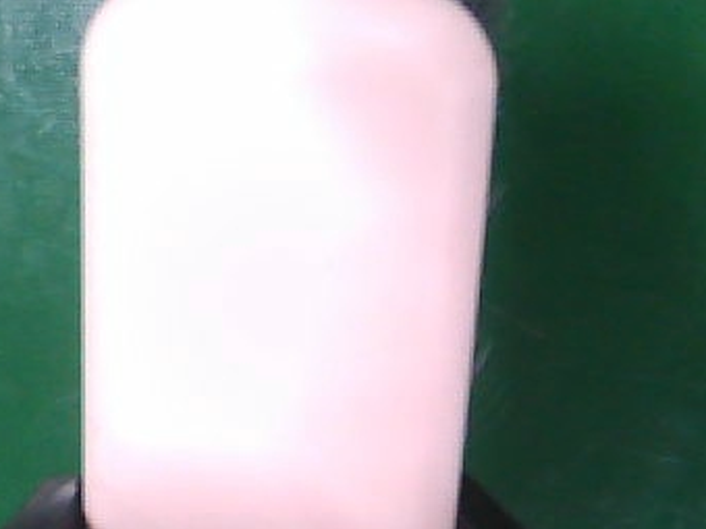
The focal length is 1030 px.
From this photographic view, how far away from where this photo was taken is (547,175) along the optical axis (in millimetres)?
210

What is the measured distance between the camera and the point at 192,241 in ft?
0.33

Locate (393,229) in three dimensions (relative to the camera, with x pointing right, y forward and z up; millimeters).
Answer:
(4, 101, 3)

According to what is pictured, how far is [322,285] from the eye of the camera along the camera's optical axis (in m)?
0.10

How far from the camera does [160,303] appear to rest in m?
0.10

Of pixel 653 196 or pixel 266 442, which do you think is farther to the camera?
pixel 653 196

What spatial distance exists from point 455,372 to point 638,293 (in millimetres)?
115

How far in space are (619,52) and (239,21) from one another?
123mm

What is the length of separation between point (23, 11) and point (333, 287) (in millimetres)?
144

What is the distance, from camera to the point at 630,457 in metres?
0.22

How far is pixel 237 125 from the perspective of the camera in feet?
0.32

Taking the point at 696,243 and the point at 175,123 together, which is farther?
the point at 696,243

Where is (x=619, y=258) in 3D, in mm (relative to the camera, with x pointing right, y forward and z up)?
(53, 213, 1)

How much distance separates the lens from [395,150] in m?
0.10

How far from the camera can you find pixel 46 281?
0.23 m

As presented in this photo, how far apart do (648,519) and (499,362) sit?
4.7 centimetres

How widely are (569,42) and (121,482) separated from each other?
136 mm

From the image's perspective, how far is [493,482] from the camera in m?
0.23

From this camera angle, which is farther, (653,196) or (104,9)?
(653,196)

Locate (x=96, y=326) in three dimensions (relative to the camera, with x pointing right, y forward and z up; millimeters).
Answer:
(-27, 105, -7)

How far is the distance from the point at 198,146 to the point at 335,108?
14mm
